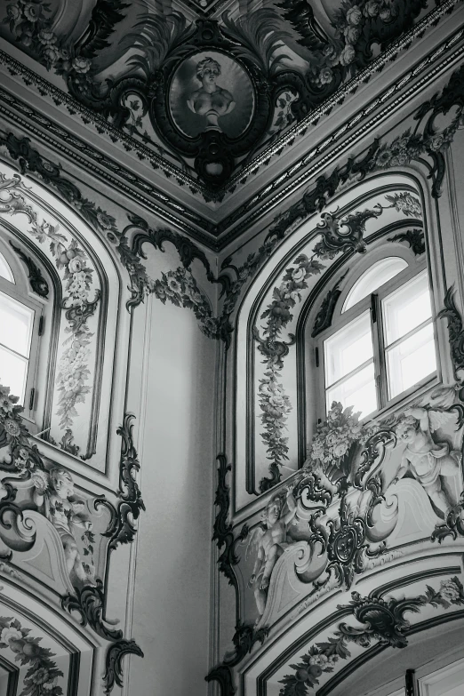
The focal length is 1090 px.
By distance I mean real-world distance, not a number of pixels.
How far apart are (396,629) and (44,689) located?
5.99 feet

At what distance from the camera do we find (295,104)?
756 centimetres

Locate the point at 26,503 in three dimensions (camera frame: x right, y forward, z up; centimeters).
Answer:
(-110, 582, -83)

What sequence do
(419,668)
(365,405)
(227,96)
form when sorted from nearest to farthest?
(419,668)
(365,405)
(227,96)

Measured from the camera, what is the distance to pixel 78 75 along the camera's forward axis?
292 inches

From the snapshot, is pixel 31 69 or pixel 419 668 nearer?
pixel 419 668

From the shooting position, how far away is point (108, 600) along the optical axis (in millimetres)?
5852

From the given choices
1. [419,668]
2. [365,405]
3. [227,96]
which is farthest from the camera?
[227,96]

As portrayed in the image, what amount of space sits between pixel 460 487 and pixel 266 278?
2.57 metres

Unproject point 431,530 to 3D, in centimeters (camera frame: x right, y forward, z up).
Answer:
(97, 527, -88)

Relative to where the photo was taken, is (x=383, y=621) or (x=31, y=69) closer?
(x=383, y=621)

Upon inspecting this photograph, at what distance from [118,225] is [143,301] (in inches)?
24.3

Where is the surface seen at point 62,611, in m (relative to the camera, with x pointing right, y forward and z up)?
(-0.88, 5.64, -1.36)

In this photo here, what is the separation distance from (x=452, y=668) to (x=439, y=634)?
0.62 feet

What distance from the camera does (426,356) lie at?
6.27 meters

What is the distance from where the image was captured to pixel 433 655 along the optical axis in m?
5.44

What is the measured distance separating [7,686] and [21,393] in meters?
1.75

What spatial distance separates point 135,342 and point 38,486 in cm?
132

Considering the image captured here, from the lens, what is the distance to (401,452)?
18.5 ft

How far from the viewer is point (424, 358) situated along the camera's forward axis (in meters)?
6.28

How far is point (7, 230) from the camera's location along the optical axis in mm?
7043

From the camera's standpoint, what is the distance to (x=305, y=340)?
7320 millimetres
